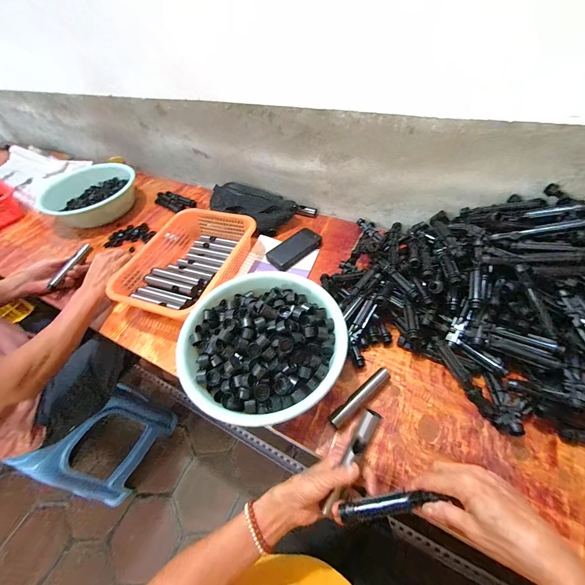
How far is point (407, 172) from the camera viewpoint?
0.664m

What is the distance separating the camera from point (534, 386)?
1.462 feet

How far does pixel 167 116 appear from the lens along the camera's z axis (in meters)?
0.865

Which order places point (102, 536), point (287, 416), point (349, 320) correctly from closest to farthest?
1. point (287, 416)
2. point (349, 320)
3. point (102, 536)

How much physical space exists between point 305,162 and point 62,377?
830 millimetres

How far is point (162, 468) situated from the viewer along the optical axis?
3.399 ft

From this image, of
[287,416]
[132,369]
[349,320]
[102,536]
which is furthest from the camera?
[132,369]

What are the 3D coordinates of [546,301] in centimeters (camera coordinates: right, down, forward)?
(44.2, 1.6, 47.8)

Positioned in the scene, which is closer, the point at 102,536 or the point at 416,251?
the point at 416,251

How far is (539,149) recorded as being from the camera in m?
0.521

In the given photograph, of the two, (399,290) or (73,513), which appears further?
(73,513)

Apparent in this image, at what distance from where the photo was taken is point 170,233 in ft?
2.498

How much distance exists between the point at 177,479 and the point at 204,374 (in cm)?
81.8

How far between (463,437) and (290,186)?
75.1cm

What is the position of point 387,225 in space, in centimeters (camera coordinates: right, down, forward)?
(27.2, -19.1, 78.6)

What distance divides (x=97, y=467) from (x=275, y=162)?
4.334 feet

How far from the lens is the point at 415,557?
33.85 inches

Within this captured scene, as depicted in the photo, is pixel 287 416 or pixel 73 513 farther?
pixel 73 513

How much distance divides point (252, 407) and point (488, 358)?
0.425 m

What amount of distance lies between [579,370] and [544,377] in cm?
4.5

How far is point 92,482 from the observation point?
892 mm

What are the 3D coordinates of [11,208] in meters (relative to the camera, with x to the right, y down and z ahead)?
(-1.041, -0.310, 1.021)

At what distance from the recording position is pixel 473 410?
47.6 centimetres
